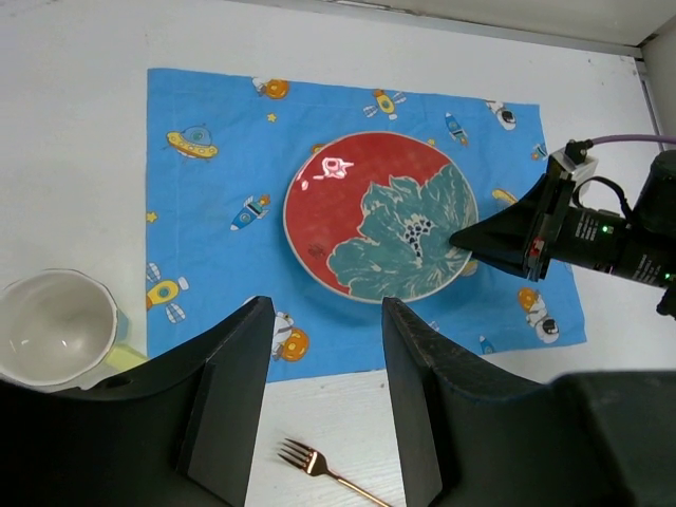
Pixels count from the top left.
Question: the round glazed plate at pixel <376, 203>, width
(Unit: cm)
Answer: 21.4 centimetres

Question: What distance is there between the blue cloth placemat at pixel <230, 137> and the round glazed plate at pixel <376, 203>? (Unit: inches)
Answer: 7.2 inches

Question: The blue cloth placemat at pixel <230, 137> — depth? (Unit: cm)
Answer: 47.4 centimetres

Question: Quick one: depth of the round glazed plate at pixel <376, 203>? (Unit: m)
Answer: 0.479 metres

